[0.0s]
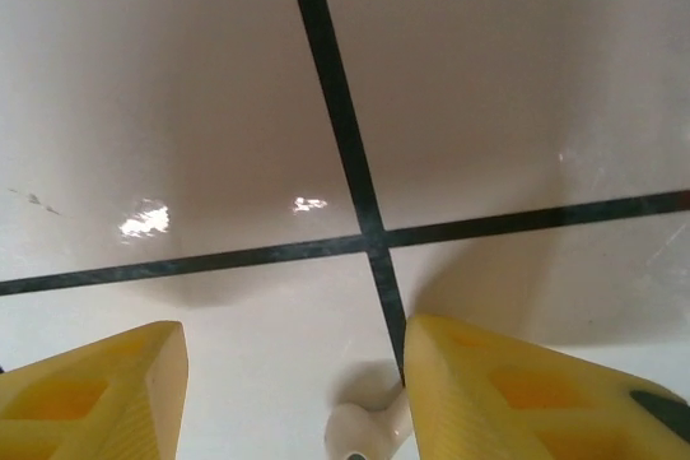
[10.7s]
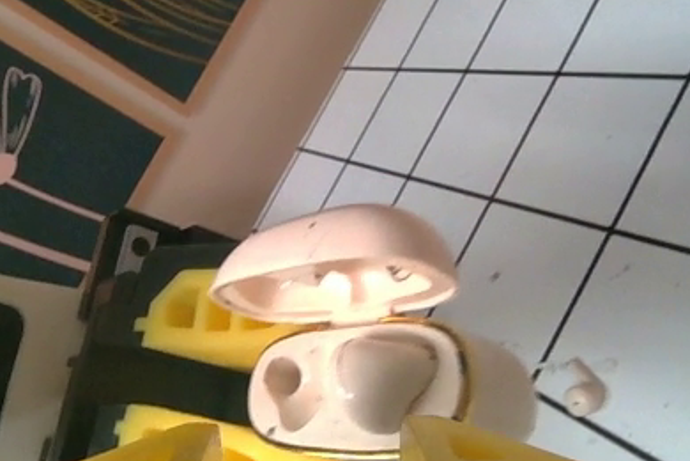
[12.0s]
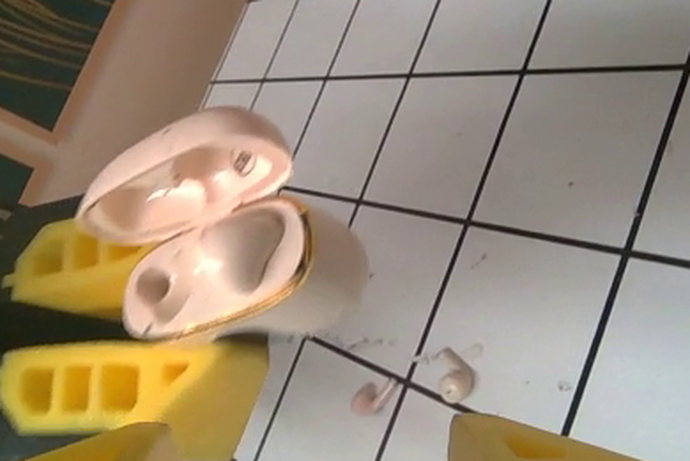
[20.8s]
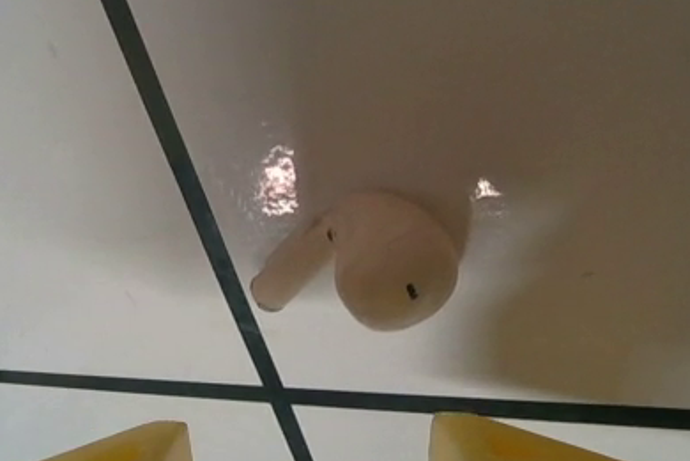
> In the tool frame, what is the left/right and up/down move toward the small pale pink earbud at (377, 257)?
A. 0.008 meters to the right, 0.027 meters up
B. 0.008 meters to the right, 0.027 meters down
A.
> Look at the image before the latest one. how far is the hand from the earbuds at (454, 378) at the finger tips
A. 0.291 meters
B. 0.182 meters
A.
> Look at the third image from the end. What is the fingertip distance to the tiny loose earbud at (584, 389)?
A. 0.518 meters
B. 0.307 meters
B.
